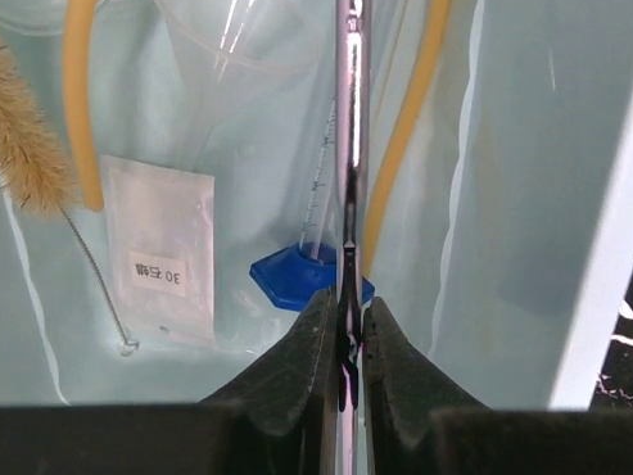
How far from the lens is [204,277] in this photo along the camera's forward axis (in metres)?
0.27

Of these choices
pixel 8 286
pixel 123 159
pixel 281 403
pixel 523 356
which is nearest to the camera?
pixel 281 403

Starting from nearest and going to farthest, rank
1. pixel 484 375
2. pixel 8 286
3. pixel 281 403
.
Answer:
1. pixel 281 403
2. pixel 484 375
3. pixel 8 286

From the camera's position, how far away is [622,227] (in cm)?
11.3

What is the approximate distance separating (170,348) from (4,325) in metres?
0.09

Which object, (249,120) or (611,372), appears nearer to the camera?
(249,120)

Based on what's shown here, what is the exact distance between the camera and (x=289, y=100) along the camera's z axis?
0.24 metres

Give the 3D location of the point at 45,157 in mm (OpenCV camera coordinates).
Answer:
(-99, -30, 211)

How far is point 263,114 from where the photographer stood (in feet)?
0.81

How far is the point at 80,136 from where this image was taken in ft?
0.63

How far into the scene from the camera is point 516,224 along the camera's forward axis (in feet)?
0.53

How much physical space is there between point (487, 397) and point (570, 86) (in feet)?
0.35

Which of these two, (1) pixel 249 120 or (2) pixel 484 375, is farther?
(1) pixel 249 120

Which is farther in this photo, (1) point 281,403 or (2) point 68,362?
(2) point 68,362

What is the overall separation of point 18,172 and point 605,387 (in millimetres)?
325

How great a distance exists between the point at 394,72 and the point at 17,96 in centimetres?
14.2

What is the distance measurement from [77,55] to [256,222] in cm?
11.9

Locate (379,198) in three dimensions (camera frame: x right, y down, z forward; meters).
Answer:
(0.030, -0.019, 0.261)

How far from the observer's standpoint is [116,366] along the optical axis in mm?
299

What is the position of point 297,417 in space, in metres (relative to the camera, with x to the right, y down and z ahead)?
(-0.002, 0.022, 0.068)

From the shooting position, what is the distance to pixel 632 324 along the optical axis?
0.30 meters

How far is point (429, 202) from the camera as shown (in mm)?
258

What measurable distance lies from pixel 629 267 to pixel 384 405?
75 mm
